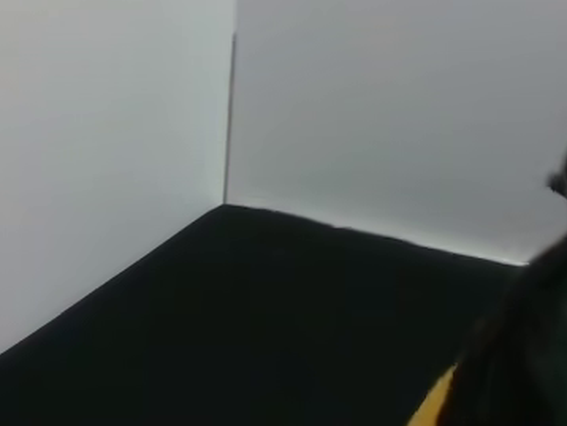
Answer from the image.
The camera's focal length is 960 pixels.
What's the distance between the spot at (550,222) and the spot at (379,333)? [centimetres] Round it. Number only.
21
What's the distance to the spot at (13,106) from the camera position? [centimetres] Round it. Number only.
58
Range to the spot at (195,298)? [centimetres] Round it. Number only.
74
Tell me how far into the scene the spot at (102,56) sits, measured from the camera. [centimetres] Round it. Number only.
66
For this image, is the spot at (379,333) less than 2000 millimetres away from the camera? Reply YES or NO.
YES.
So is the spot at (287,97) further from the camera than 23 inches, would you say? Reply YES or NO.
YES.
